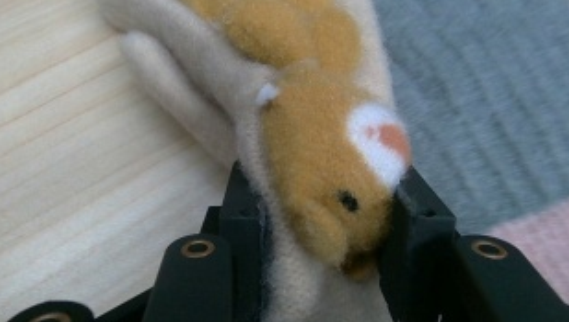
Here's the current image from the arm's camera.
[request] From this vantage point, how far off is the grey-and-pink mitten near [518, 113]?
[A] 6.7 cm
[B] 13.6 cm
[reply] B
[request] From this vantage point, how far off is point [308, 291]?
[A] 15.9 cm
[B] 4.2 cm
[C] 8.2 cm
[D] 2.2 cm
[reply] C
[request] From this vantage point, how far off is point [238, 159]?
[A] 37.0 cm
[B] 23.6 cm
[C] 15.0 cm
[D] 9.6 cm
[reply] D
[request] From this vantage point, how far off is point [120, 297]?
[A] 15.4 cm
[B] 10.9 cm
[reply] B
